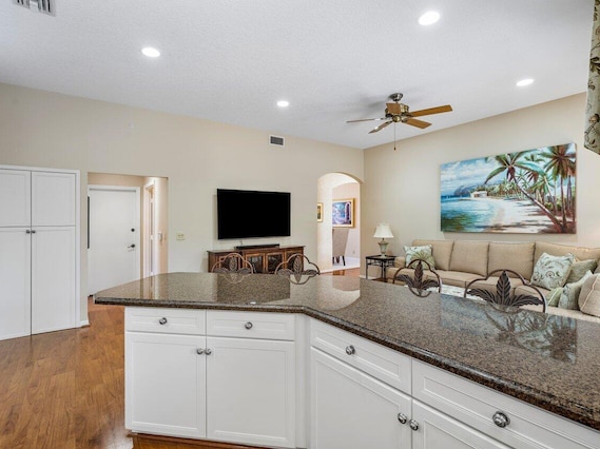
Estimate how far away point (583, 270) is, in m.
3.498
